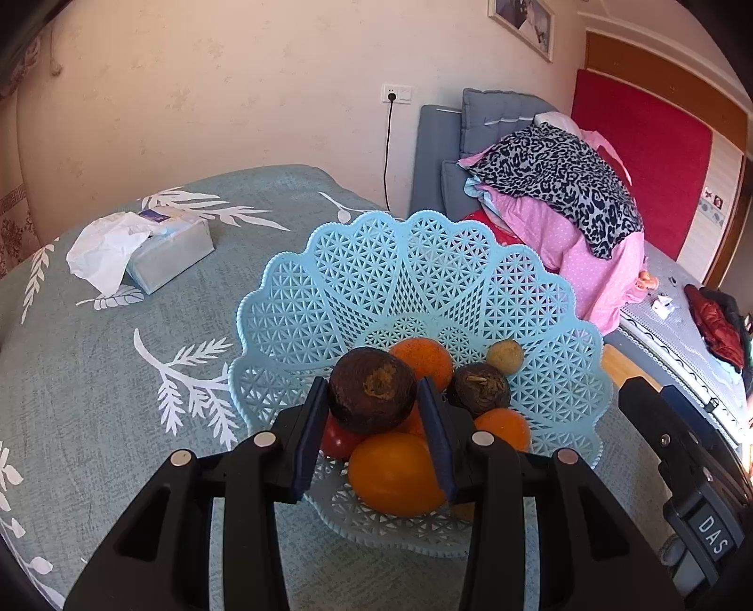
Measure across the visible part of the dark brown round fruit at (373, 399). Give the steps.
Real size ≈ 3.8 cm
Opposite edges: (373, 347), (373, 434)
Size in the image = 434 - 347 = 87 px
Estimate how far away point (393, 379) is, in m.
0.118
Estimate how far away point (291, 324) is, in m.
0.174
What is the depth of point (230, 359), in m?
0.183
